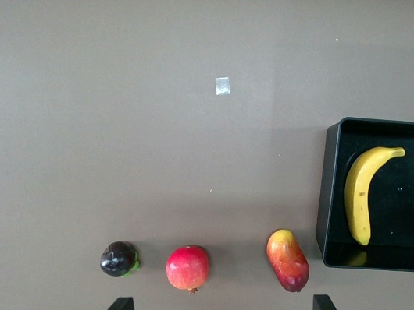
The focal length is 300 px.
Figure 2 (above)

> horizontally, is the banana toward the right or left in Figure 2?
Right.
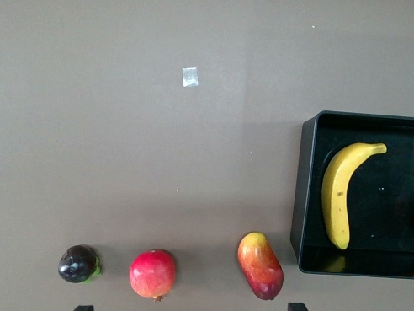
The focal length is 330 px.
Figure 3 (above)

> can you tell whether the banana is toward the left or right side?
Right.
